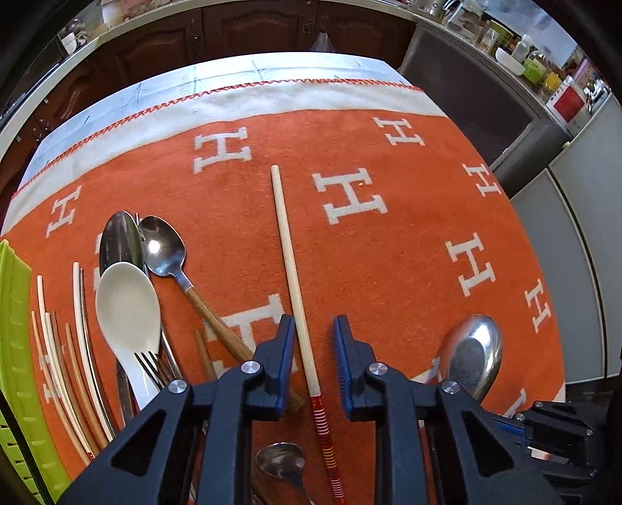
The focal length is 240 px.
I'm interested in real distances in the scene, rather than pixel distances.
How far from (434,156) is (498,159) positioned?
491mm

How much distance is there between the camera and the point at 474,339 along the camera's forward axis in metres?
0.110

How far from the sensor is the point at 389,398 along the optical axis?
2.43 inches

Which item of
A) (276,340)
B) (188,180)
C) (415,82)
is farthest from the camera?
(415,82)

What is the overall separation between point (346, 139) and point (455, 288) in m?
0.152

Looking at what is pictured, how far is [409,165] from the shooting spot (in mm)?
189

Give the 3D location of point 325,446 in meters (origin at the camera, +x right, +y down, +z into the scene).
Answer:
(0.009, 0.101, 0.103)

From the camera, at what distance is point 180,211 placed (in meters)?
0.145

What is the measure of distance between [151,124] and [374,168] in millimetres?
226

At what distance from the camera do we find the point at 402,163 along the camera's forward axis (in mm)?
188

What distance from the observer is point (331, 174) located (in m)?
0.171

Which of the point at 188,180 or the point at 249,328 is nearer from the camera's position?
the point at 249,328

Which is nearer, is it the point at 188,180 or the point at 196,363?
the point at 196,363

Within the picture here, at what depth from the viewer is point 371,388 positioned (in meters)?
0.072

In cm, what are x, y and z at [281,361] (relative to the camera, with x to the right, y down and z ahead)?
(-1.1, 3.7, 8.4)

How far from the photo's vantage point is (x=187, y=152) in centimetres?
16.4

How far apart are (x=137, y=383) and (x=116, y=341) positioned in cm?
2.7

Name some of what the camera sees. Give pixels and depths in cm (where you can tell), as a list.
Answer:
- fork (150,365): 10.1 cm
- lone chopstick (290,272): 13.8 cm
- green tray (16,350)
